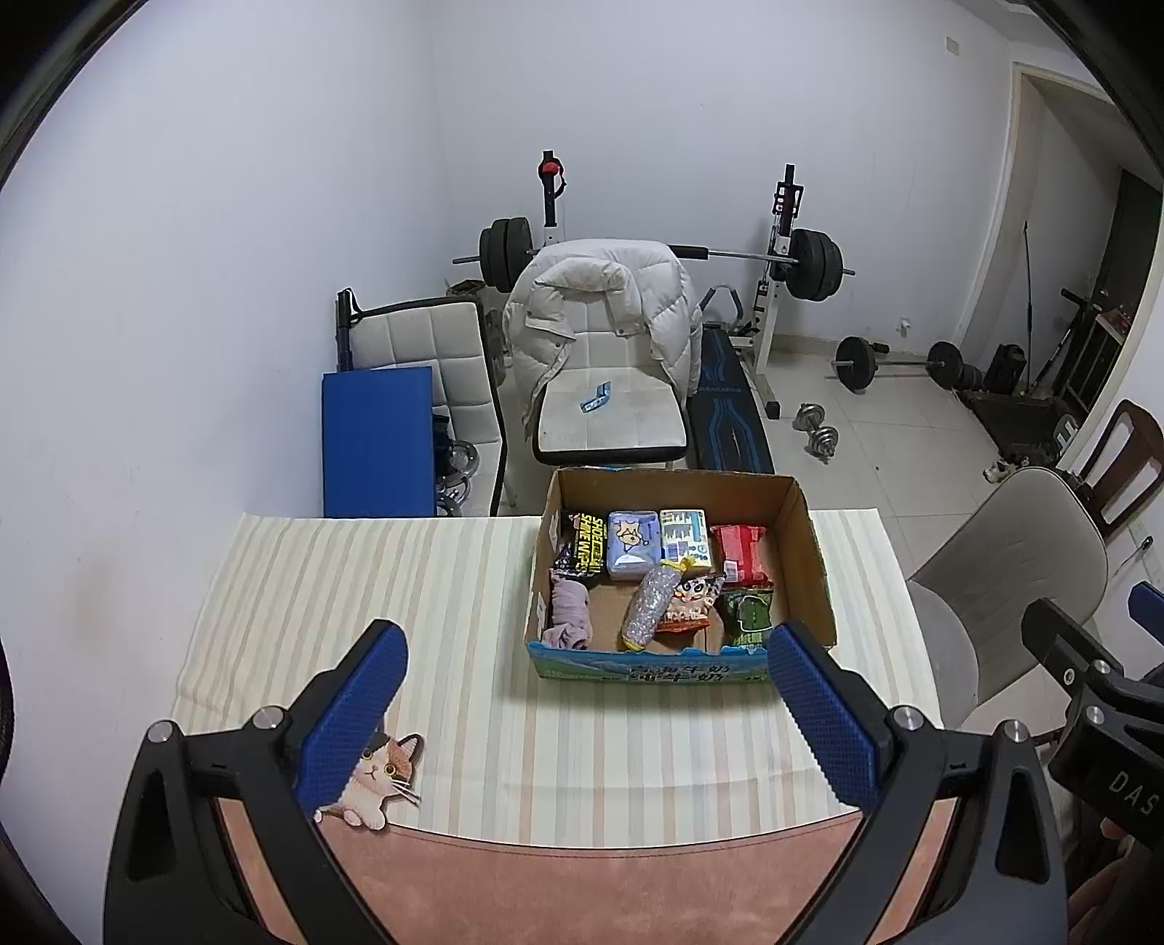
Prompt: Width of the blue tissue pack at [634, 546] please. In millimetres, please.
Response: 73

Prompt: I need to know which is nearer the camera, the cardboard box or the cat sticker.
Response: cat sticker

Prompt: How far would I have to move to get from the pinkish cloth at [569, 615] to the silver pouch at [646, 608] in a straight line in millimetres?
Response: 93

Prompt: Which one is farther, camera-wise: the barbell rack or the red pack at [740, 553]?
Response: barbell rack

